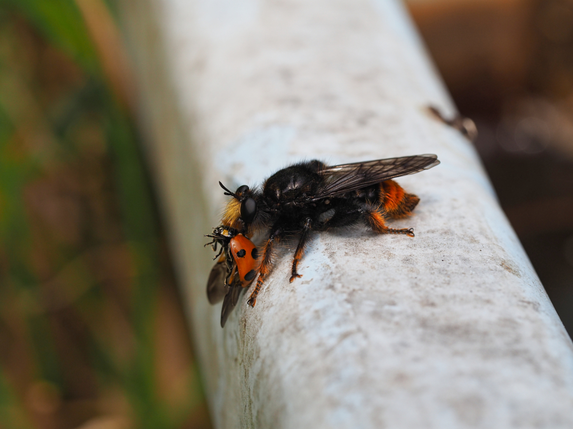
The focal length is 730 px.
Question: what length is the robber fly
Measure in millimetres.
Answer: close to 22 millimeters

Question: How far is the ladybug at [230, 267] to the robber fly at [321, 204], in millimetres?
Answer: About 12 millimeters apart.

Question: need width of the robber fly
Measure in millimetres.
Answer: Around 7 millimeters across.

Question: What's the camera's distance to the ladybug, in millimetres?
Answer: Somewhere near 72 millimeters.

